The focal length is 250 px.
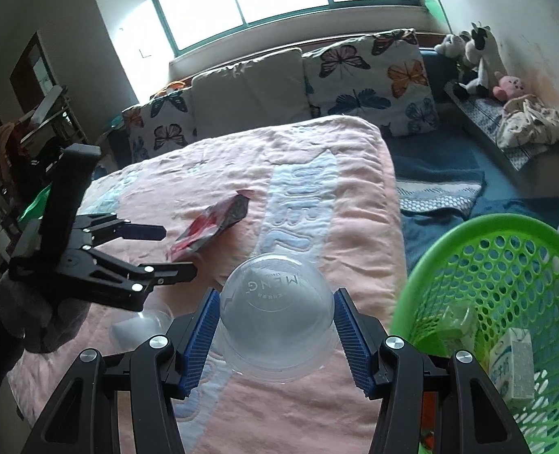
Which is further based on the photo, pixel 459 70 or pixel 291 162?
pixel 459 70

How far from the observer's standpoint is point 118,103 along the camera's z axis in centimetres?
137.2

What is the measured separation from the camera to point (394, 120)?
3.016ft

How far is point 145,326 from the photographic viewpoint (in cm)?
22.0

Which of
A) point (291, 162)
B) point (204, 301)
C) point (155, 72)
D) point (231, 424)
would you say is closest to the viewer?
point (204, 301)

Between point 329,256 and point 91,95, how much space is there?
211.3cm

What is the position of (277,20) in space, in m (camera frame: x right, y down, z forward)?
(-0.011, -1.496, 1.363)

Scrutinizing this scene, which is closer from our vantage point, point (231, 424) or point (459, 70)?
point (231, 424)

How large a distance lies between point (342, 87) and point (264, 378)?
1081 millimetres

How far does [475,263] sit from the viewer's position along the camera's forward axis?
212 millimetres

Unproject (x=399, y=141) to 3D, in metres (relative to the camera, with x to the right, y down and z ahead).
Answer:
(0.506, -0.362, 0.928)

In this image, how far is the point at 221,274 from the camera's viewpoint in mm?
255

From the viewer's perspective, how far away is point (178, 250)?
249 mm

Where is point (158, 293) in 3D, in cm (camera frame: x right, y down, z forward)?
(-13.9, 7.6, 25.7)

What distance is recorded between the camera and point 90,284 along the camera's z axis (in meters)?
0.129

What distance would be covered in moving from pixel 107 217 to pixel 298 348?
246mm

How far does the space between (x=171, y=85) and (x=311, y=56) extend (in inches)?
37.76

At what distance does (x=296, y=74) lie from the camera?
95.3 cm

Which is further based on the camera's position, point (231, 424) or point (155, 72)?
point (155, 72)

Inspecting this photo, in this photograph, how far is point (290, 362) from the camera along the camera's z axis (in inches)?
4.45

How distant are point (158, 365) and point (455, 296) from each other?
1.083 ft

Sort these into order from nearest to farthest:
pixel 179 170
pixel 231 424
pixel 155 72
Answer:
pixel 231 424 < pixel 179 170 < pixel 155 72

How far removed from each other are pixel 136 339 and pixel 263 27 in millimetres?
1992
